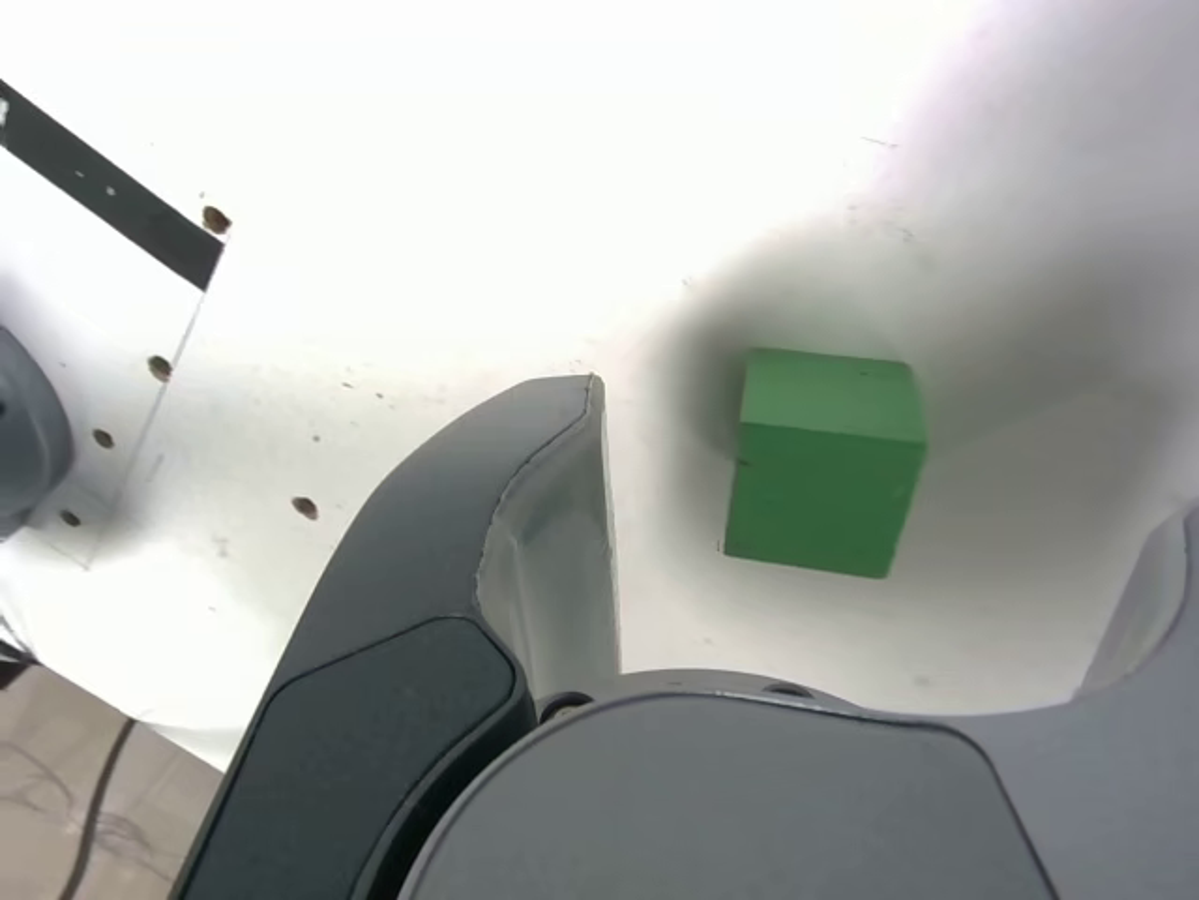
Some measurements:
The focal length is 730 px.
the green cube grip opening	4.0 cm.
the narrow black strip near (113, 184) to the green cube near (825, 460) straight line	21.2 cm.
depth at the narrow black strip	21.0 cm.
